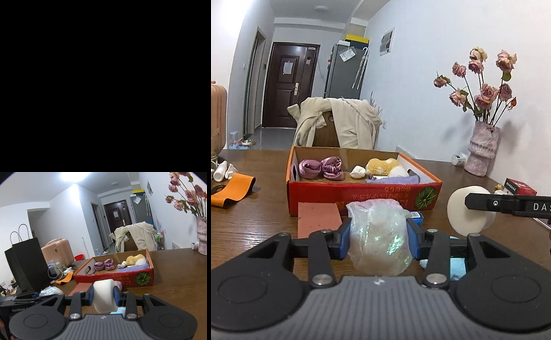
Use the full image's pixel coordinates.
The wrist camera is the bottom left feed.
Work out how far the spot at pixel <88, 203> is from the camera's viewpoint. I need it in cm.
291.8cm
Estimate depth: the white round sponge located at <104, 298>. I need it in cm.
12.6cm
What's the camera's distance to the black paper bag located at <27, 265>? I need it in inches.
16.3in
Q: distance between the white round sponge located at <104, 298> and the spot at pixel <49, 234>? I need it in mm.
4016mm
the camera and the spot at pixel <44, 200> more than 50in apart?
Yep
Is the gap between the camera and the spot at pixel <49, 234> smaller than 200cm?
Nope
